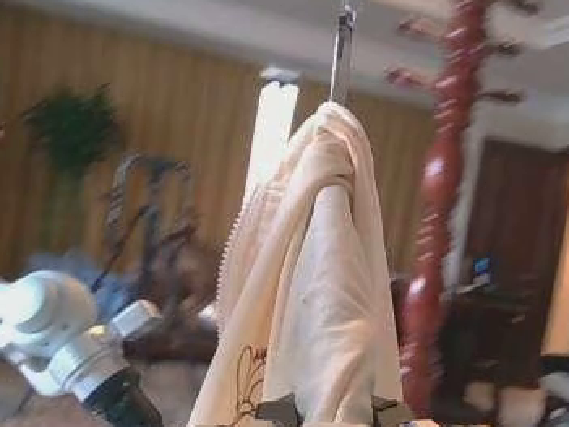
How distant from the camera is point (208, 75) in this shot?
5227mm

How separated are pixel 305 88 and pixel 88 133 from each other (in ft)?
6.114

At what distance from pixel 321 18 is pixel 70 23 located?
6.256 ft

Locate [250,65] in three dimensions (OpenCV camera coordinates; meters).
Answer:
(-0.276, -1.200, 5.320)

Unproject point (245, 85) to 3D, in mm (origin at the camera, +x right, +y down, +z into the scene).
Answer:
(-316, -1044, 5324)

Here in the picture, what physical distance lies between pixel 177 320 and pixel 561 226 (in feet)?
10.867

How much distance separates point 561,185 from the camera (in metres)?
5.291

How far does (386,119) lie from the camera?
564.4 centimetres

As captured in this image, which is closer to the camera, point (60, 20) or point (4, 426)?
point (4, 426)

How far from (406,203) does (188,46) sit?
2.288 metres

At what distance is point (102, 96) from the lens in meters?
4.648

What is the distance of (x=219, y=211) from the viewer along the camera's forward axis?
528.9cm

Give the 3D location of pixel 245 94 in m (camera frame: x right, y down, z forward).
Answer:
(-0.317, -0.966, 5.328)

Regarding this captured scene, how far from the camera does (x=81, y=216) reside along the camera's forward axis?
4905 millimetres

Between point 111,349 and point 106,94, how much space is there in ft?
13.972

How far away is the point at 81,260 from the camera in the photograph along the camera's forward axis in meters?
4.288

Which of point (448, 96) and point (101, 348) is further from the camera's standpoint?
point (448, 96)

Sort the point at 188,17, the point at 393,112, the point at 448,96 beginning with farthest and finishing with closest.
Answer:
the point at 393,112 → the point at 188,17 → the point at 448,96

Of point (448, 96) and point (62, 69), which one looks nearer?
point (448, 96)

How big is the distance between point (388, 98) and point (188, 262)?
2403 millimetres

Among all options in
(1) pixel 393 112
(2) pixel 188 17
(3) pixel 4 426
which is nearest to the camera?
(3) pixel 4 426

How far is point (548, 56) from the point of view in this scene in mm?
4404

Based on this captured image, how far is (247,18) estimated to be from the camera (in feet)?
15.398
